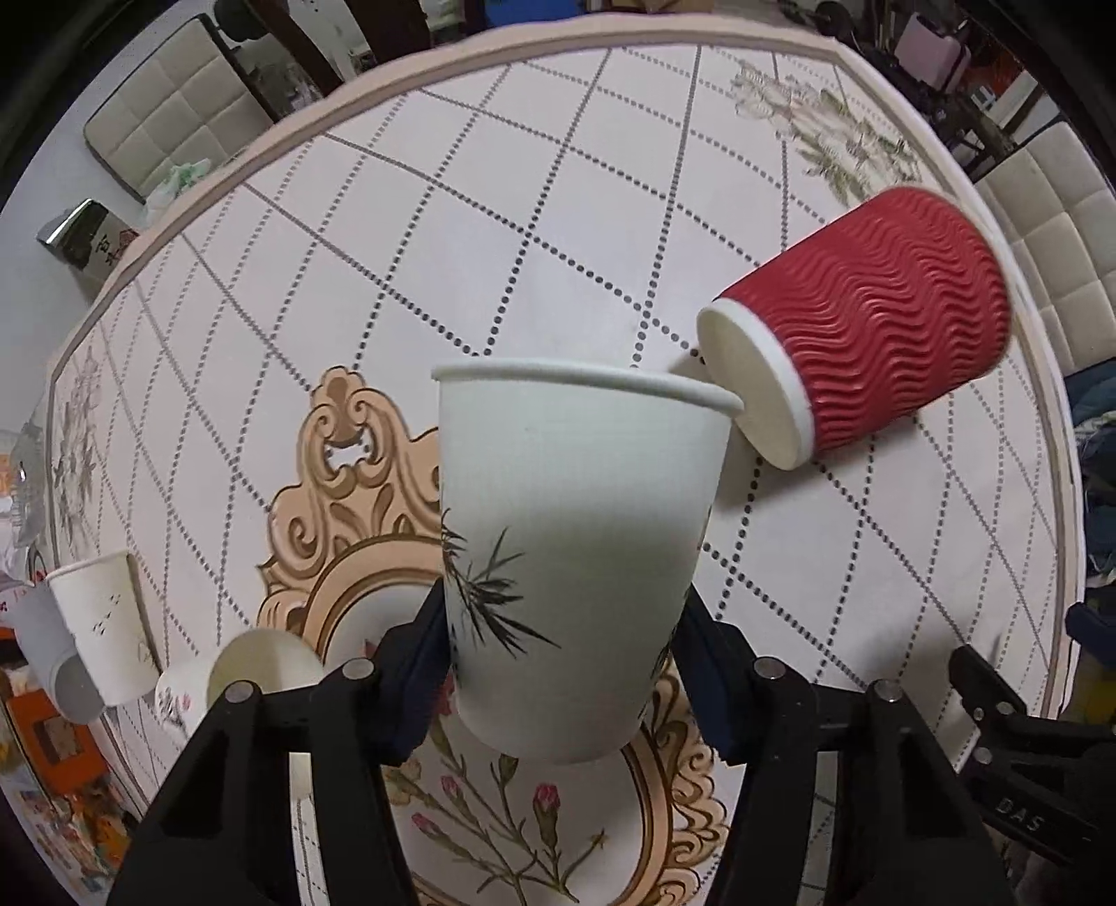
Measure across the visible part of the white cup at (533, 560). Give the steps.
Physical size ~ 5.3 cm
Edge pixels: (443, 554), (693, 571)
Size in the image = sqrt((693 - 443)**2 + (571 - 554)**2) = 251 px
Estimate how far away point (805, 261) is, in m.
0.104
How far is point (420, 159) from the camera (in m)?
0.177
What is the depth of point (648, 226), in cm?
16.8
